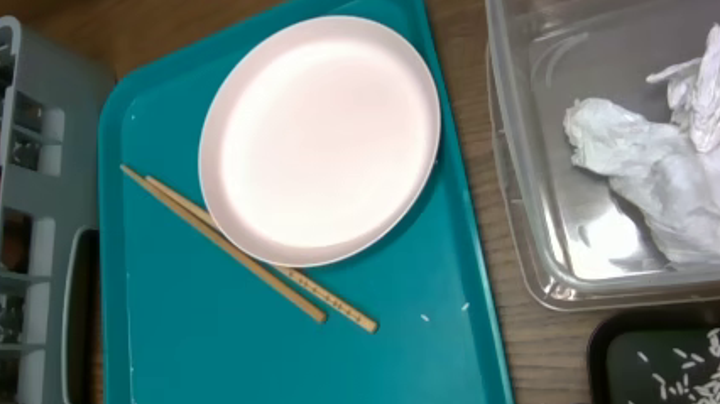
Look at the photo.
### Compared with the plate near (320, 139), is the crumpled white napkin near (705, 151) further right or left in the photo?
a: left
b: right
b

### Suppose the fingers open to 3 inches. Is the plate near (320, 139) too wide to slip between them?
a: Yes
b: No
a

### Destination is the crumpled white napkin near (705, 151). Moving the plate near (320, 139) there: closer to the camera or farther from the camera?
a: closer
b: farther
a

